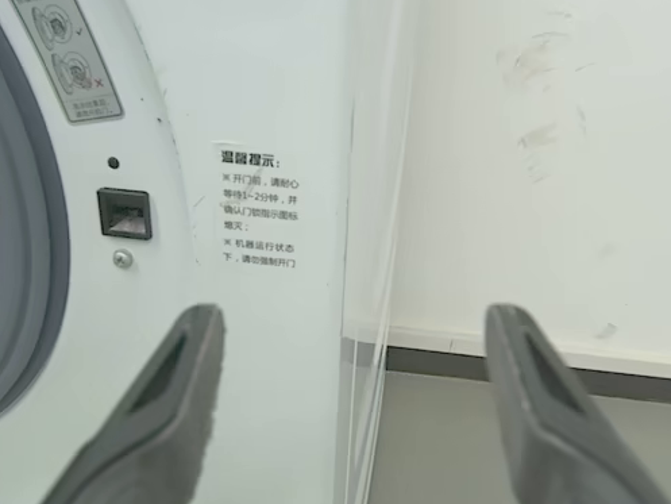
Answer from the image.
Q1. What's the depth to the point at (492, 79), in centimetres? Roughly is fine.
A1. ~81cm

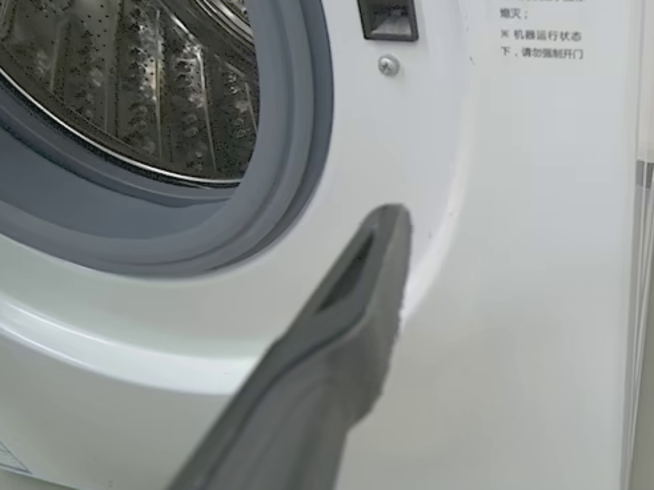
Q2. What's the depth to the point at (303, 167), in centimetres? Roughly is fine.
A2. ~33cm

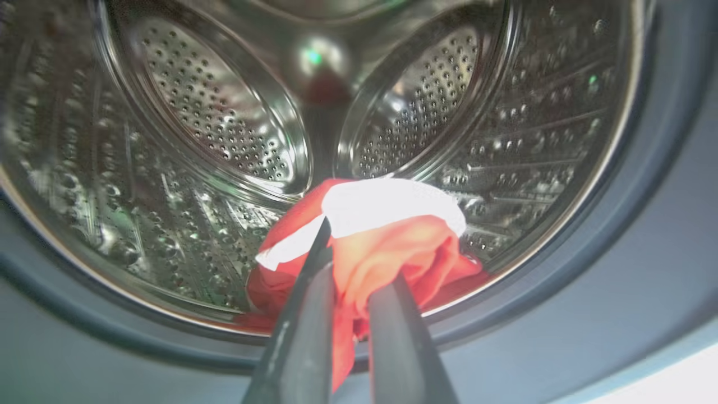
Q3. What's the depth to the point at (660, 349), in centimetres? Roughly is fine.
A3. ~13cm

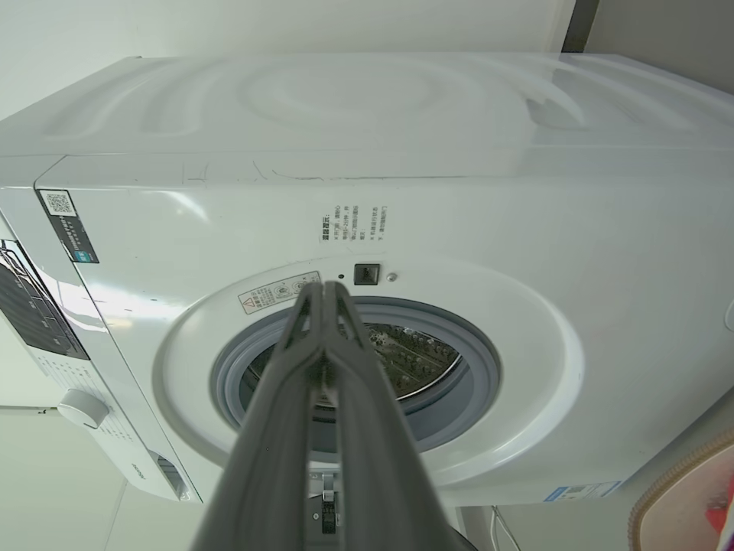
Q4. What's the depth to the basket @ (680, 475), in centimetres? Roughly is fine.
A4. ~43cm

